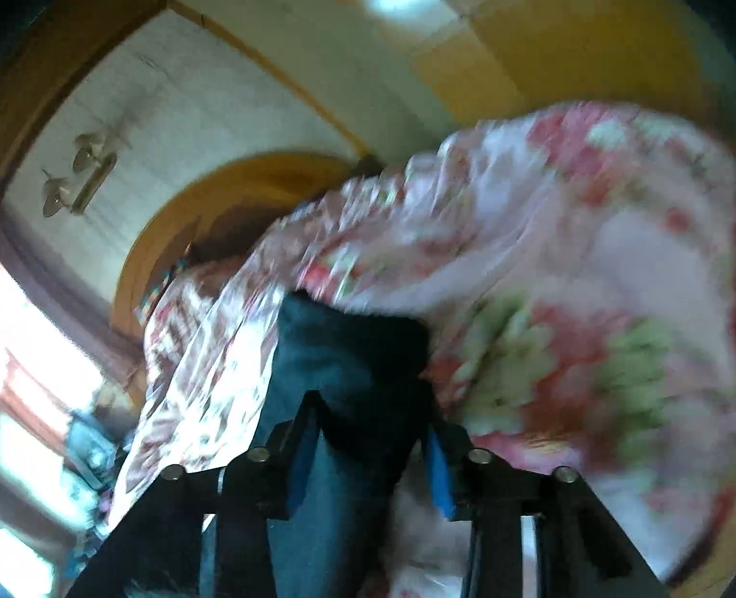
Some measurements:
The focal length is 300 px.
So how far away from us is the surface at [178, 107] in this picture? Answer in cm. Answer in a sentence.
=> The surface at [178, 107] has a depth from the camera of 135.1 cm.
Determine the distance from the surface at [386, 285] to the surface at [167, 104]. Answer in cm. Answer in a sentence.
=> The direct distance between the surface at [386, 285] and the surface at [167, 104] works out to 215.9 cm.
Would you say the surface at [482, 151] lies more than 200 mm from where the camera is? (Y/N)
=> Y.
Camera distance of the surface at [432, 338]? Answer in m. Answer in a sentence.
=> From where the picture was taken, the surface at [432, 338] is about 0.146 m away.
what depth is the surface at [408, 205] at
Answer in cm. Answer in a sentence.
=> In camera coordinates, the surface at [408, 205] has a depth of 43.4 cm.
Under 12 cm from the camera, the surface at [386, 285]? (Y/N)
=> N.
